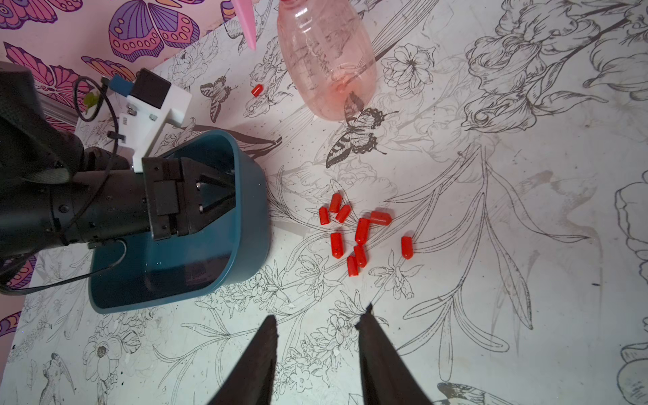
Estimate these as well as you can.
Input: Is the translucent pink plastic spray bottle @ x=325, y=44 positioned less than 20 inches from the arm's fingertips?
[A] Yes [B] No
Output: A
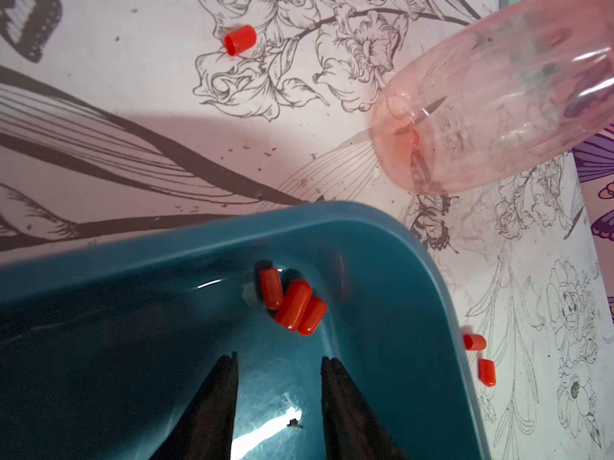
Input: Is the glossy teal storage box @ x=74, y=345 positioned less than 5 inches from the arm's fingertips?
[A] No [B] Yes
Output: B
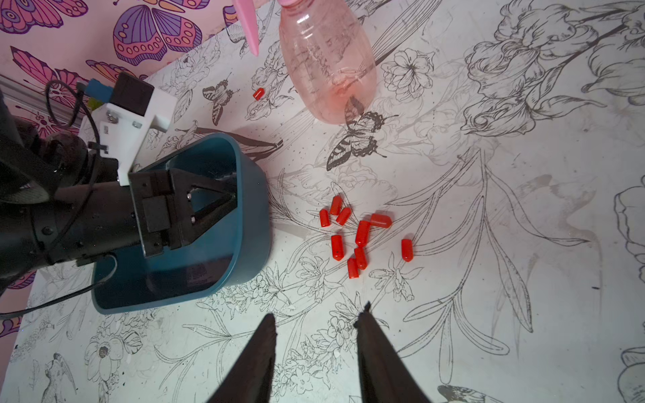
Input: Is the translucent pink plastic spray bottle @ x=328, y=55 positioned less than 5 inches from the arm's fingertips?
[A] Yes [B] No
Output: B
